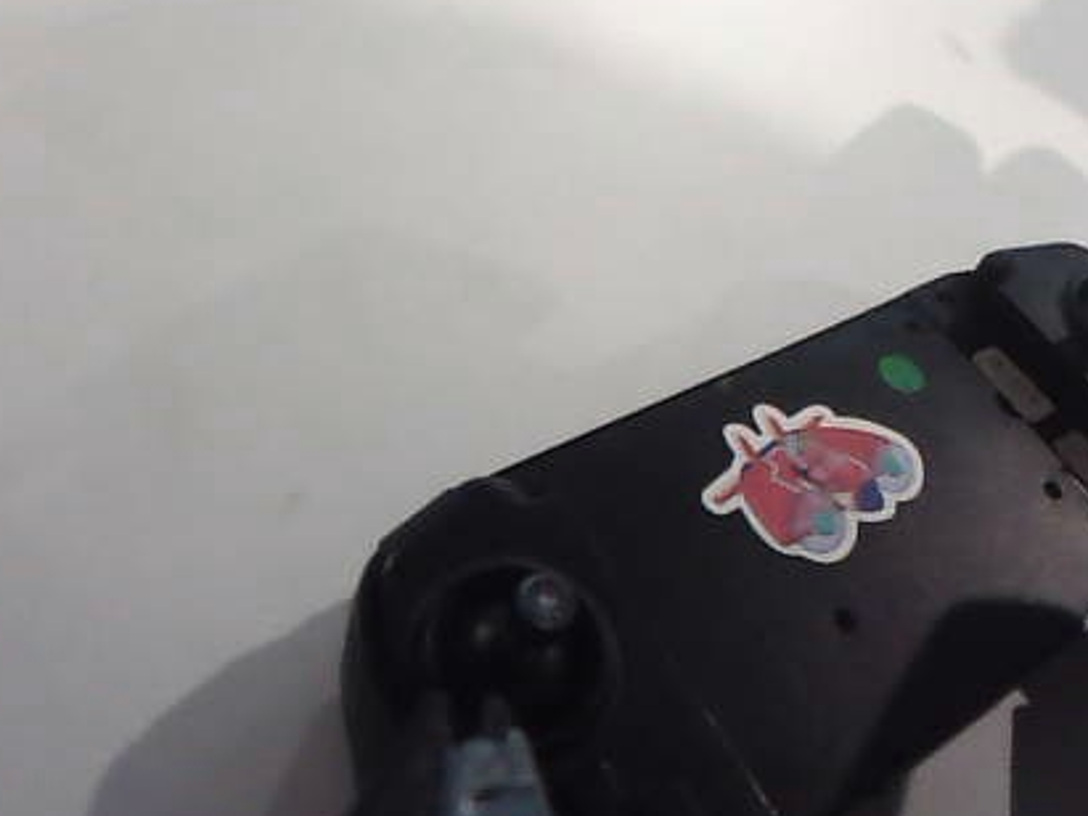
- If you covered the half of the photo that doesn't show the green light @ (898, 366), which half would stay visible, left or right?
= right
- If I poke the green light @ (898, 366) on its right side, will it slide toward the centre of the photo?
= yes
